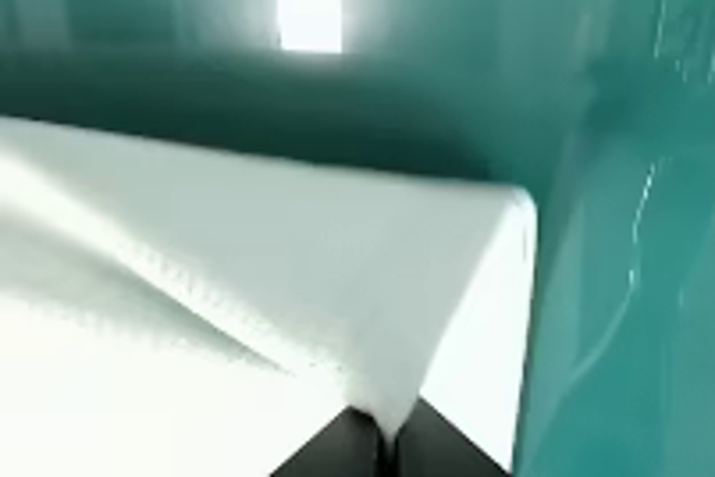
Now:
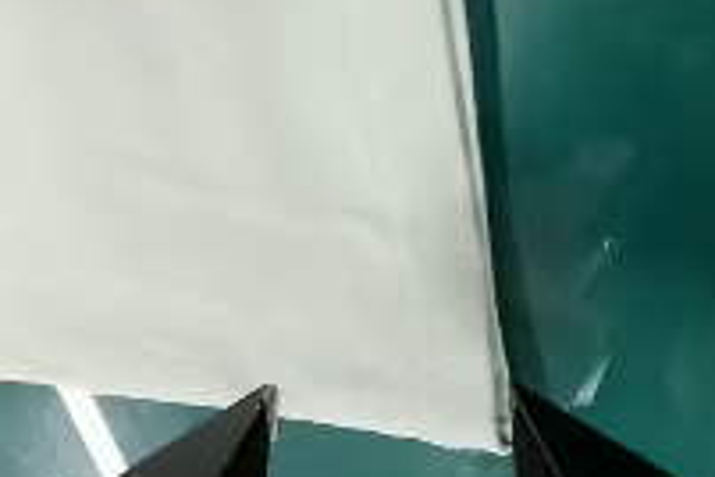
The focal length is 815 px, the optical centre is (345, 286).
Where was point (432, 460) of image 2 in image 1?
out of view
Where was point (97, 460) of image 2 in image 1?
out of view
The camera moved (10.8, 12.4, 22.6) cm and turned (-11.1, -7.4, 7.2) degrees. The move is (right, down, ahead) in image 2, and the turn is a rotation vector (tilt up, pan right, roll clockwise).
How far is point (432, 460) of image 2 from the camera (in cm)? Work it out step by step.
Same point in image 1: out of view, so can't triangulate
Depth by eye ≈ 22.8 cm
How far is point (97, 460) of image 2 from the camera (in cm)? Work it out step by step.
Same point in image 1: out of view, so can't triangulate
Depth by eye ≈ 28.6 cm
